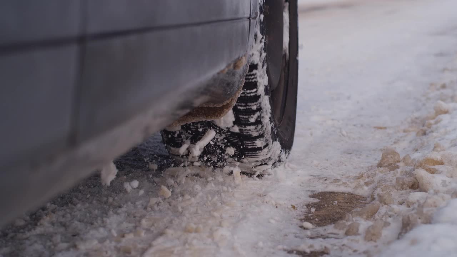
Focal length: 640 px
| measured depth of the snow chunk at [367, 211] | 1.18 meters |
